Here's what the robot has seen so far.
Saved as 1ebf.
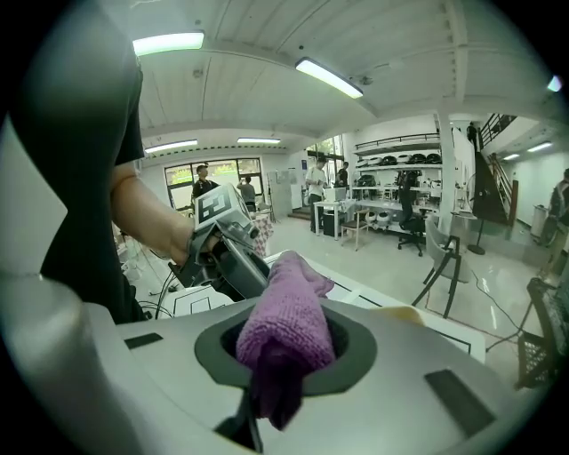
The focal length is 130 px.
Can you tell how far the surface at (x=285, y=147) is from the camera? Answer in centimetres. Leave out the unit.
536
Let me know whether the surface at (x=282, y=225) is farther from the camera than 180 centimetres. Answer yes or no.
yes
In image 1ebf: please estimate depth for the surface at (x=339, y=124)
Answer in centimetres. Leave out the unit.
320
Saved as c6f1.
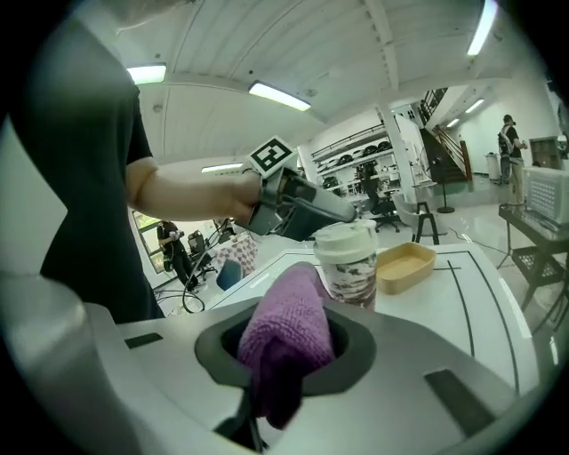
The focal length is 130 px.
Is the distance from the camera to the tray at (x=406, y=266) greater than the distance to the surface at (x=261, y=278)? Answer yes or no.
no
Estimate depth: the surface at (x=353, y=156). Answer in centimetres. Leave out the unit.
273
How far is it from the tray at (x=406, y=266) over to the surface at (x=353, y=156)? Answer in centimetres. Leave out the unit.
328
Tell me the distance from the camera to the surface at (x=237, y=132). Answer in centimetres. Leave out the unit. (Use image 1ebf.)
316
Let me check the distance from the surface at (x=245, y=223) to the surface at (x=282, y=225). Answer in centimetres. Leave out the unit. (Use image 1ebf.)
434
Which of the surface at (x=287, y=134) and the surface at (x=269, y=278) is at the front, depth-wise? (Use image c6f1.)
surface at (x=269, y=278)
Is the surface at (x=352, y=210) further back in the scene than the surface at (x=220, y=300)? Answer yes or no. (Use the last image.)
no
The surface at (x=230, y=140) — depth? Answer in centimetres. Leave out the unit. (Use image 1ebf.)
372
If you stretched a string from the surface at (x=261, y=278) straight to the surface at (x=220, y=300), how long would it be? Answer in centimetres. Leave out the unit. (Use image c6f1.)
18
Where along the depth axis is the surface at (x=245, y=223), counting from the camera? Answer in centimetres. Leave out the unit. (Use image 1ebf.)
20
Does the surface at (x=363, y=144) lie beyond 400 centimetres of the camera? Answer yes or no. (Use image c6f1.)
no
